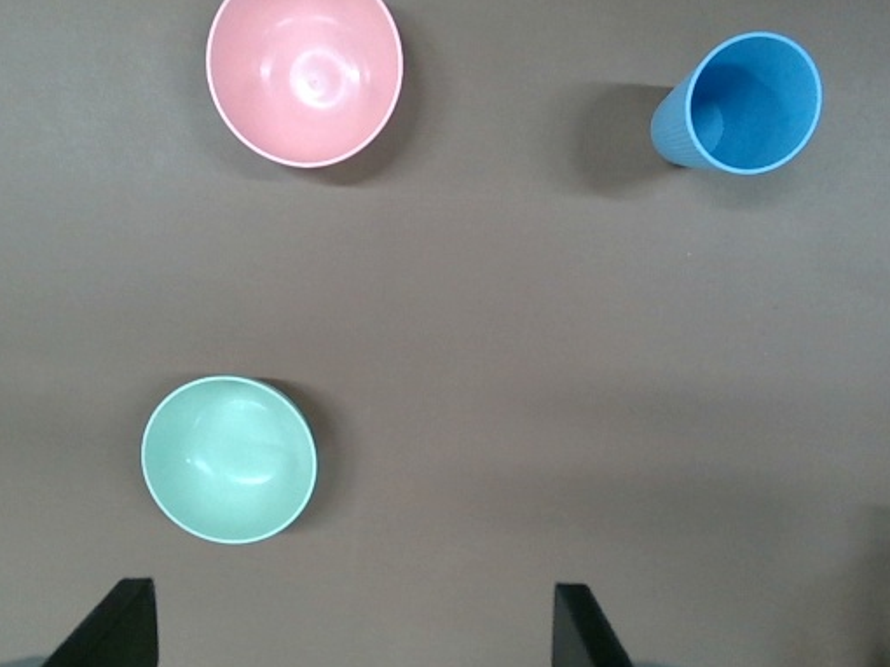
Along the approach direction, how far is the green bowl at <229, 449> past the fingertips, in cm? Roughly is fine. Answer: ~40 centimeters.
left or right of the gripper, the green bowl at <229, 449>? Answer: Left.
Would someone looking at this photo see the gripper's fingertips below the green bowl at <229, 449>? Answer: Yes.
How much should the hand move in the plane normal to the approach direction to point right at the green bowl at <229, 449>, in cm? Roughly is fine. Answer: Left: 13 centimeters; down: 7 centimeters.
